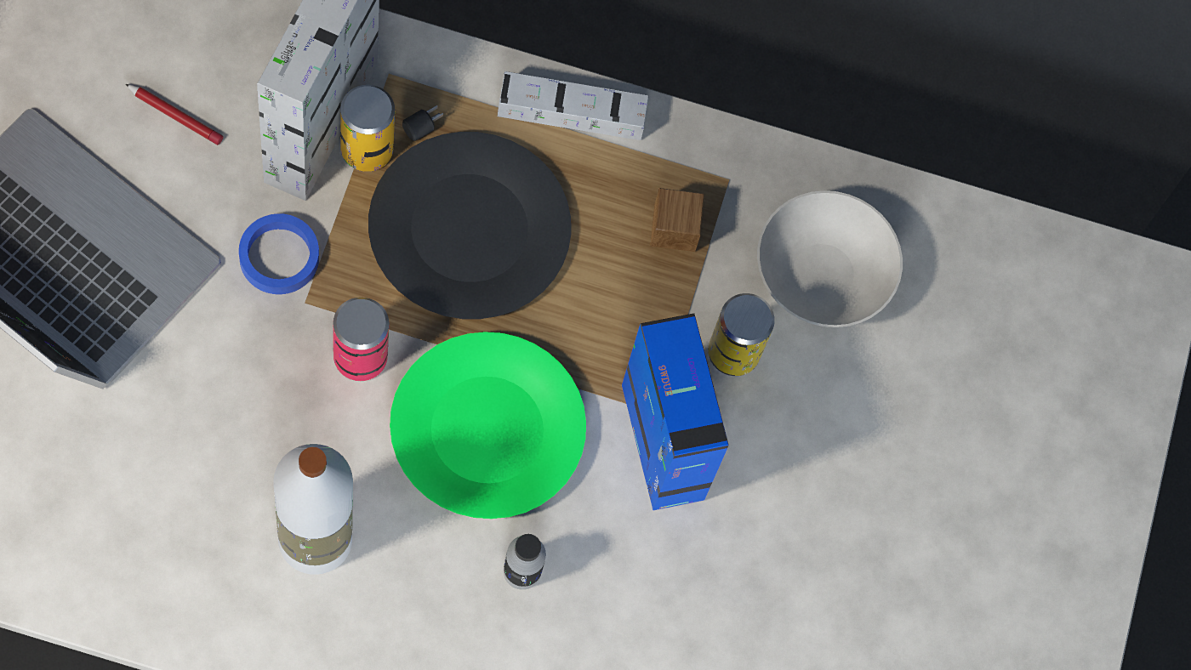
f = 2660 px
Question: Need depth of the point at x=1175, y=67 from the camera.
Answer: 3.53 metres

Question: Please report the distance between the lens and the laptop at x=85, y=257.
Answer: 3.25 metres

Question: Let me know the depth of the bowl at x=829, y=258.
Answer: 3.34 metres

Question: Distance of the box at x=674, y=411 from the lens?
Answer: 3.02 metres

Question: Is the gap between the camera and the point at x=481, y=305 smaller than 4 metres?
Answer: yes

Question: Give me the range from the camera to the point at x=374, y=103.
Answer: 3.23 metres

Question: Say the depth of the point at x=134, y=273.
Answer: 3.25 metres

